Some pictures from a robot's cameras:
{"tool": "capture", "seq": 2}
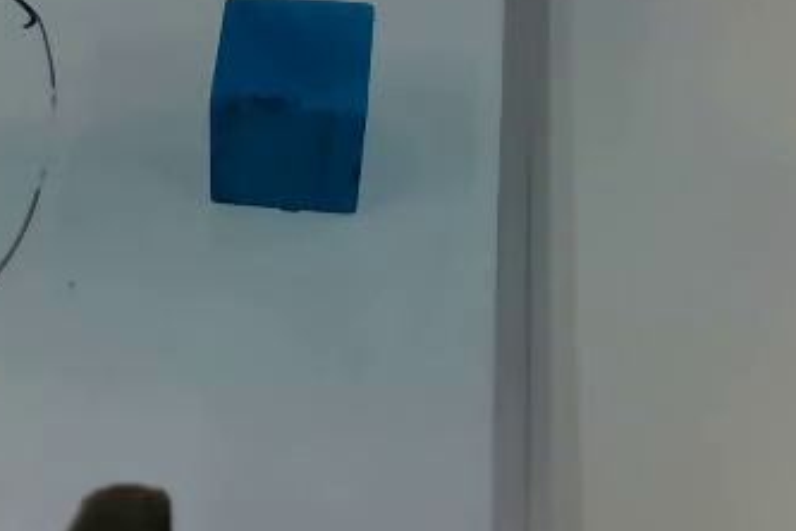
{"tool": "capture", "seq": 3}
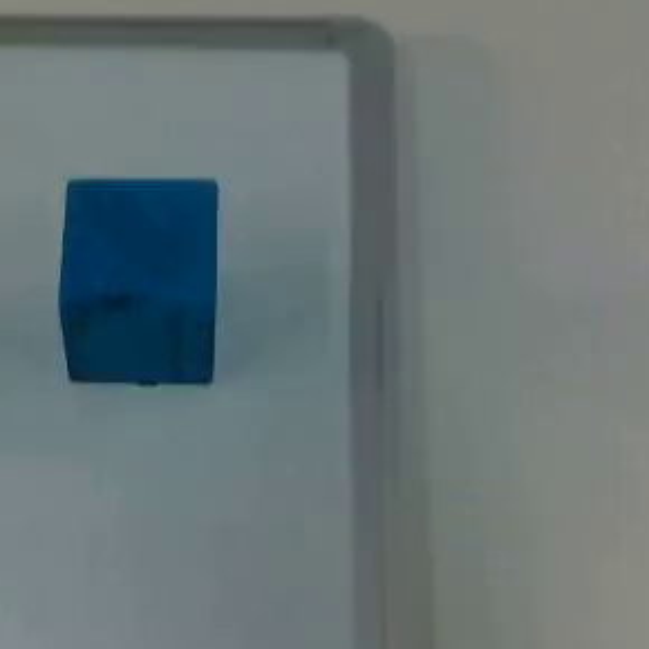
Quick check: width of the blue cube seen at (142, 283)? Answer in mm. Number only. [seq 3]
48
